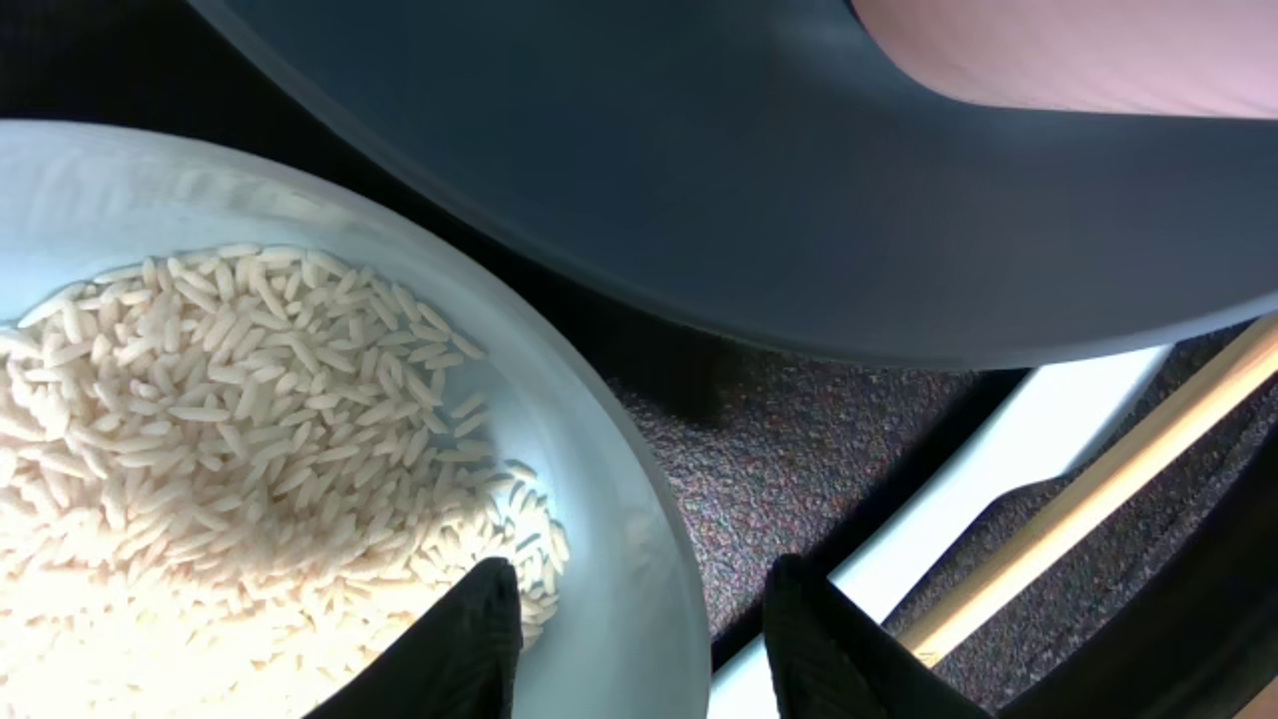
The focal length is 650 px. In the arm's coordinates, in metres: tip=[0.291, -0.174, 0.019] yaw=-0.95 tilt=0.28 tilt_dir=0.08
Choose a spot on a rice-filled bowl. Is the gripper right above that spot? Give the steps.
Rice-filled bowl: pixel (116, 196)
Going straight down, the gripper lands at: (626, 543)
Offset right in the picture ≈ -0.068 m
Offset up in the picture ≈ 0.055 m
Picture right, in the arm's axes = (cos(yaw), sin(yaw)) = (cos(-0.95), sin(-0.95)) = (0.582, -0.813)
Picture up, in the arm's axes = (-sin(yaw), cos(yaw)) = (0.813, 0.582)
Move = offset right * picture right + offset up * picture up = -0.068 * (0.582, -0.813) + 0.055 * (0.813, 0.582) = (0.005, 0.087) m
Target = tip + move = (0.291, -0.174) + (0.005, 0.087) = (0.296, -0.087) m
Distance to move = sqrt(0.005^2 + 0.087^2) = 0.087 m
Lined up (within 0.02 m)? 0.087 >= 0.02, so no
